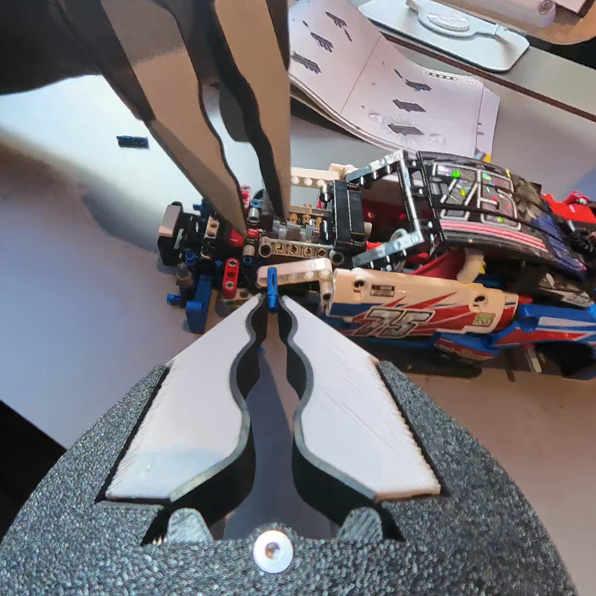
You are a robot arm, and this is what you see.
**Question:** For the spot at pixel column 447, row 214 and the spot at pixel column 189, row 220, whose distance to the camera is larger? Return JSON.
**Answer:** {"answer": "spot at pixel column 189, row 220"}

**Question:** For the spot at pixel column 337, row 221 and the spot at pixel column 110, row 13, whose distance to the camera is larger? Return JSON.
**Answer:** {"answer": "spot at pixel column 337, row 221"}

**Question:** For the spot at pixel column 87, row 53 and the spot at pixel column 579, row 154, whose distance to the camera is larger? Return JSON.
**Answer:** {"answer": "spot at pixel column 579, row 154"}

**Question:** Range to the spot at pixel column 139, row 90? Report lengths in inches. Return JSON.
**Answer:** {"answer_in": 5.7}

**Question:** How distant is the spot at pixel column 189, row 220 from the spot at pixel column 87, row 53? Report lengths in inches. Return JSON.
**Answer:** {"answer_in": 3.7}

**Question:** how far between the spot at pixel column 337, row 221 and the spot at pixel column 139, row 90
Report lengths in inches. Return JSON.
**Answer:** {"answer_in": 4.2}

